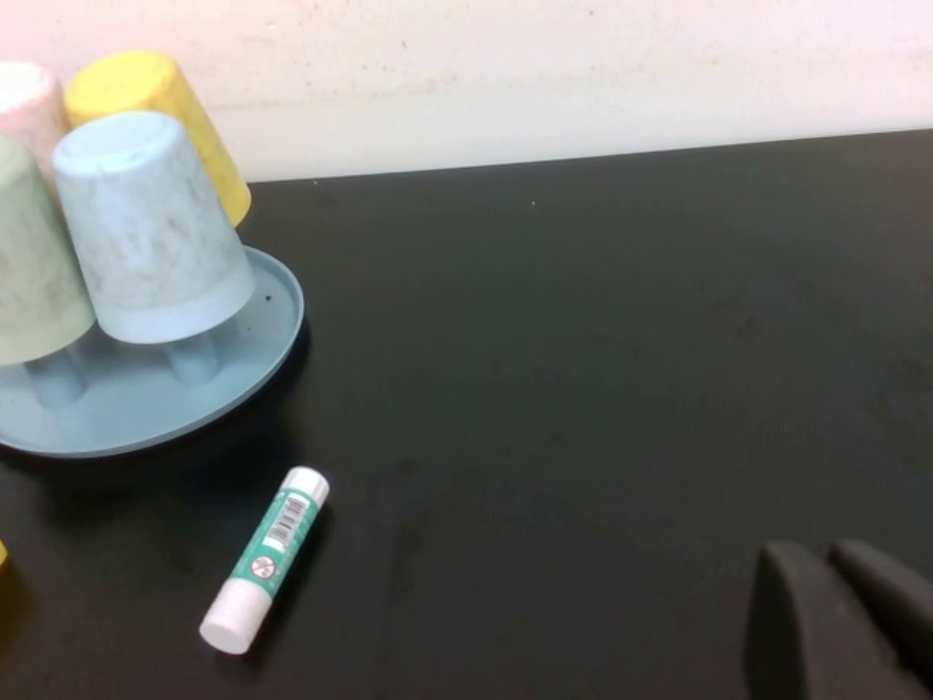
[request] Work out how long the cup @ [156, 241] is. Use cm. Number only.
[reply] 9.1
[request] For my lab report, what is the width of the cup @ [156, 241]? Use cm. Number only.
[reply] 5.8
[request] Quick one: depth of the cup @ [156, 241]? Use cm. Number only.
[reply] 34.1
